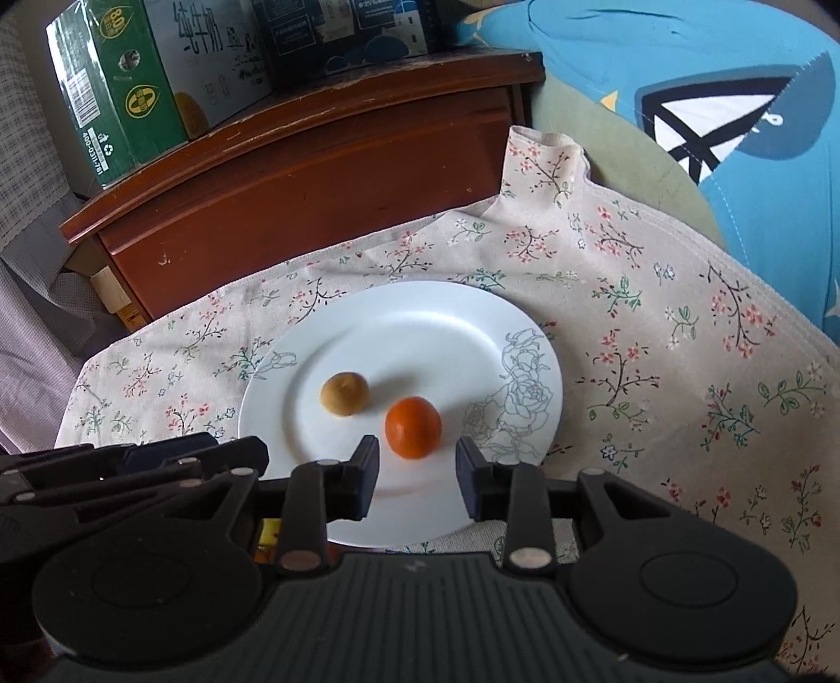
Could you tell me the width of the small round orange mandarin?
30 mm
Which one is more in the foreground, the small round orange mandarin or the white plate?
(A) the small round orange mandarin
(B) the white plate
A
